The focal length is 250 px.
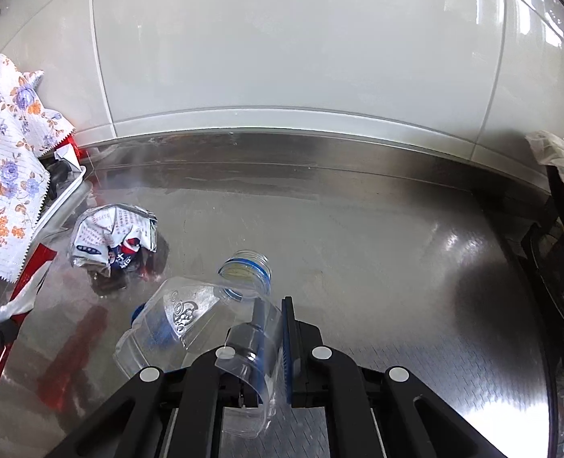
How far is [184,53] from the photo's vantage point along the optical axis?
250mm

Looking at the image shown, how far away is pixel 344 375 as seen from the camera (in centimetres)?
6.3

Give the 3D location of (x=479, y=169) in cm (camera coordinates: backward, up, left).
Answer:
(-30.9, 10.4, -32.9)

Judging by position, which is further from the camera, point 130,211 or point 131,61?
point 131,61

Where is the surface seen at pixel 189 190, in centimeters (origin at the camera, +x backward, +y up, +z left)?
(-30.4, 5.1, 12.0)

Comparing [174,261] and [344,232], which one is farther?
[344,232]

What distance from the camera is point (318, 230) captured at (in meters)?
0.255

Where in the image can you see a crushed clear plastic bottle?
(196, 315)

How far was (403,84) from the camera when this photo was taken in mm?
259

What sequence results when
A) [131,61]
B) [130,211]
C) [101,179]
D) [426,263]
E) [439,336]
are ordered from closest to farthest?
[439,336]
[130,211]
[426,263]
[131,61]
[101,179]

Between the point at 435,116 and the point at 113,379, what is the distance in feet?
1.545

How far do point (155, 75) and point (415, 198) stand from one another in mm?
402

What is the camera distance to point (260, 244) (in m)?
0.239

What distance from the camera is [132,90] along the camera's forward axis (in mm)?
282

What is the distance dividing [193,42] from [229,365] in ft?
1.141

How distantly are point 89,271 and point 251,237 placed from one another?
18.4 centimetres

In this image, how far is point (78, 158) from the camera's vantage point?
0.333m

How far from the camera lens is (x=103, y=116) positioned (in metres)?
0.307
